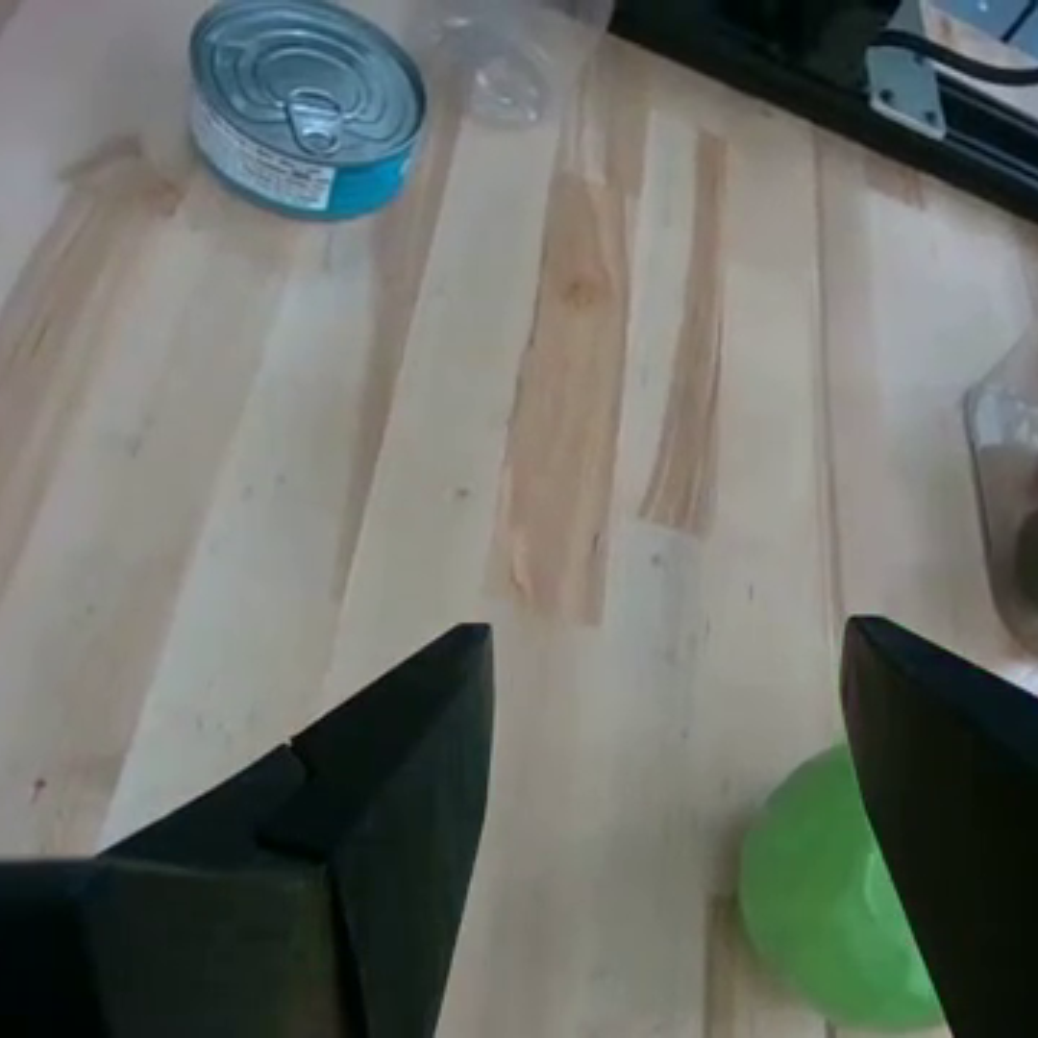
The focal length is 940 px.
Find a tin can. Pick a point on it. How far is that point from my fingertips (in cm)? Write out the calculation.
Where the fingertips would meet: at (692, 670), depth ≈ 10.9 cm
Tin can: at (307, 105), depth ≈ 33.9 cm
Ahead = object depth - fingertip depth = 33.9 - 10.9 = 23.0 cm
Right of the fingertips ≈ -11.7 cm
Down from the fingertips ≈ -16.6 cm
Straight-line distance = √(ahead² + right² + down²) = √(23.0² + (-11.7)² + (-16.6)²) = 30.7 cm
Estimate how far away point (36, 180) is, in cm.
31.8
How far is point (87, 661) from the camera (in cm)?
25.8
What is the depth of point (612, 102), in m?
0.461
